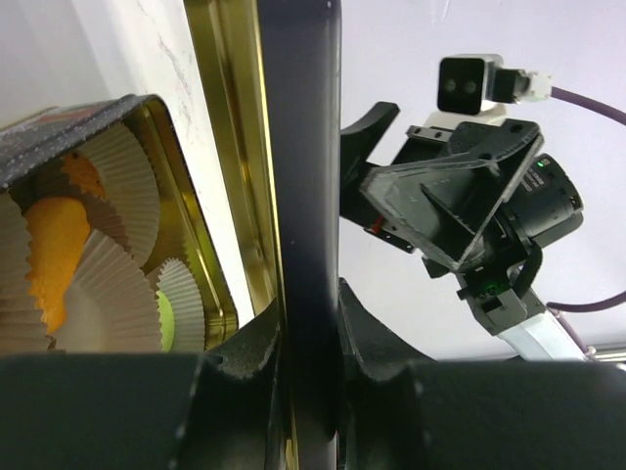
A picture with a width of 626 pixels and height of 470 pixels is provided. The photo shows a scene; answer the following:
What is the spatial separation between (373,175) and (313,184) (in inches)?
4.68

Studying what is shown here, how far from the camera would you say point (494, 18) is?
53.6 centimetres

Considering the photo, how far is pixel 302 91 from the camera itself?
6.5 cm

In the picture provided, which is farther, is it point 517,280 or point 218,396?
point 517,280

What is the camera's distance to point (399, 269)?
79.4cm

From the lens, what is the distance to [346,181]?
11.81 inches

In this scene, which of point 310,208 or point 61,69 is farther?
point 61,69

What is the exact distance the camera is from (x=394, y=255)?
0.77 meters

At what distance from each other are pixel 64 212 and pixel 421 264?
70.5 cm

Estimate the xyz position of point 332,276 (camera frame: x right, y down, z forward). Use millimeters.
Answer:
(3, 9, 84)

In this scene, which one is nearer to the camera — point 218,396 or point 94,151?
point 218,396

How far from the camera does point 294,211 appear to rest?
7.5 cm

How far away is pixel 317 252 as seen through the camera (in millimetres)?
80

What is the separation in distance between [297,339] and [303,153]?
1.69 inches

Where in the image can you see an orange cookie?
(55, 235)

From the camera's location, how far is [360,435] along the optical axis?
6.2cm

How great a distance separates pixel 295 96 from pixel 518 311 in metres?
0.34

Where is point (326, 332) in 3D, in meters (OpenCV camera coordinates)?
(0.002, 0.022, 0.089)
